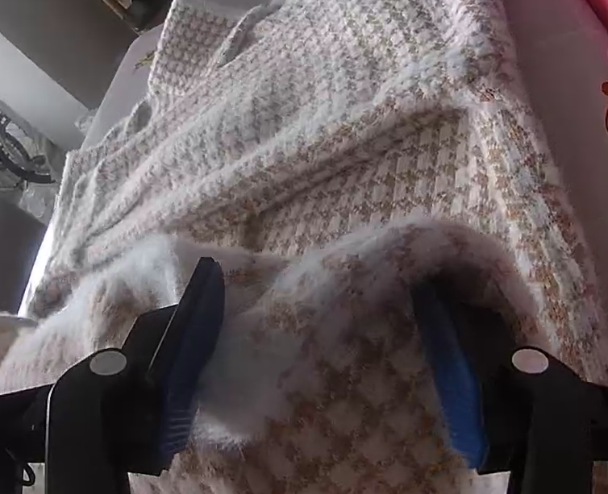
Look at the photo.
### Does point (300, 334) or point (308, 114) sit farther from the camera?
point (308, 114)

### Does point (545, 404) or point (510, 216) sit farther from the camera?
point (510, 216)

### Does point (498, 31) or point (160, 332) sit farther from the camera?
point (498, 31)

### depth of point (603, 284)
(in centimetres) Number only.
15.3

